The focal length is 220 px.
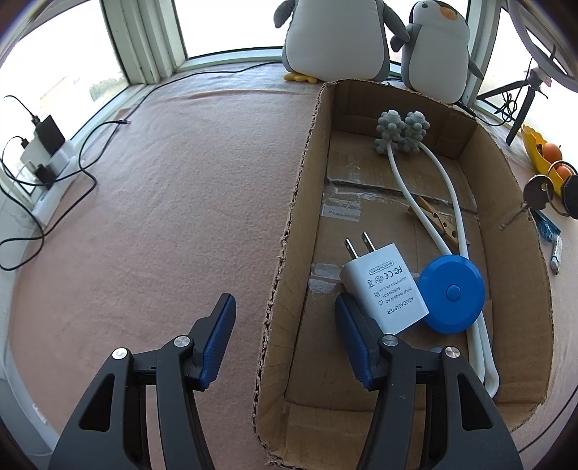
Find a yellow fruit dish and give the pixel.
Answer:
(542, 152)

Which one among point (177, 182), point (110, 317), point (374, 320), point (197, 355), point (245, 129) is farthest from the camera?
point (245, 129)

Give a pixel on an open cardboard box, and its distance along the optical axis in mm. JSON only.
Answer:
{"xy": [300, 188], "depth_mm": 98}

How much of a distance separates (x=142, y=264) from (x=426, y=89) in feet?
1.528

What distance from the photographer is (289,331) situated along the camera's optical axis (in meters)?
0.097

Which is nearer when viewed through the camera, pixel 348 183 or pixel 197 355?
pixel 197 355

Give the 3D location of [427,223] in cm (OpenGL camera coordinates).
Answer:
(10.3, 1.2, -13.7)

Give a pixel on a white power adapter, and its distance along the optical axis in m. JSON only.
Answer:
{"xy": [385, 287], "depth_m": 0.107}

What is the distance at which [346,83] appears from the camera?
164 mm

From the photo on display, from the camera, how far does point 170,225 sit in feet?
0.557

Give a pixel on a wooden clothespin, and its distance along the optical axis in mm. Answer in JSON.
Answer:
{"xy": [435, 219], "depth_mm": 141}

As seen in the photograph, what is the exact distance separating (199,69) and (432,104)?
49.2 cm

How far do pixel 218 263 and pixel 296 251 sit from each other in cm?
7.5

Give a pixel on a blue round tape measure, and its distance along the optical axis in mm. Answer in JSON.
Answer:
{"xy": [452, 293], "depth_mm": 104}

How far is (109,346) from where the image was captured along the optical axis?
0.121 m

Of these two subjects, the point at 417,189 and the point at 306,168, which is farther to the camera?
the point at 417,189

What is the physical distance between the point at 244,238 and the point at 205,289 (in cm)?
4.6

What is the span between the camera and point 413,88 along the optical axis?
0.898 ft

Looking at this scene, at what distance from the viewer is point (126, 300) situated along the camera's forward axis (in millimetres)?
140

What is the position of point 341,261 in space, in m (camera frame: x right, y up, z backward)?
(0.038, -0.014, -0.143)

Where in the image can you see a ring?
(554, 207)

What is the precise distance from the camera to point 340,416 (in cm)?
9.5

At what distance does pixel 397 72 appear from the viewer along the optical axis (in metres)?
0.309
